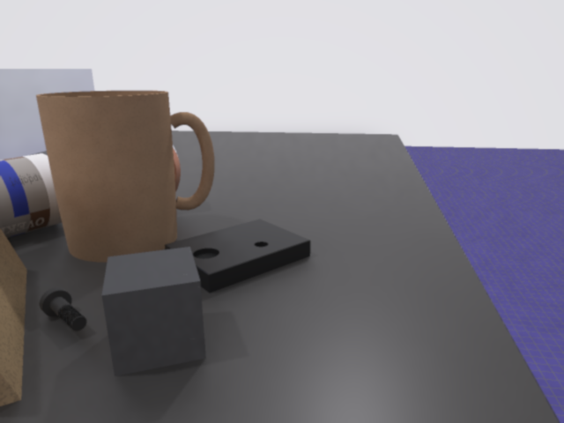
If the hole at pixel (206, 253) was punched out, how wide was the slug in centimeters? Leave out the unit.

1.8

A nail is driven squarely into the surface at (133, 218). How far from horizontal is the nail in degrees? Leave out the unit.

2

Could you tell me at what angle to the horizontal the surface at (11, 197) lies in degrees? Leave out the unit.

77

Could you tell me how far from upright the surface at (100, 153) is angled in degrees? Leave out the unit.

1

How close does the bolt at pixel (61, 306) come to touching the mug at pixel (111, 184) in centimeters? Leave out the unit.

6.0

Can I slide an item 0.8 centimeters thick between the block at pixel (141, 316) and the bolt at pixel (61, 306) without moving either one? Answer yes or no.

Yes

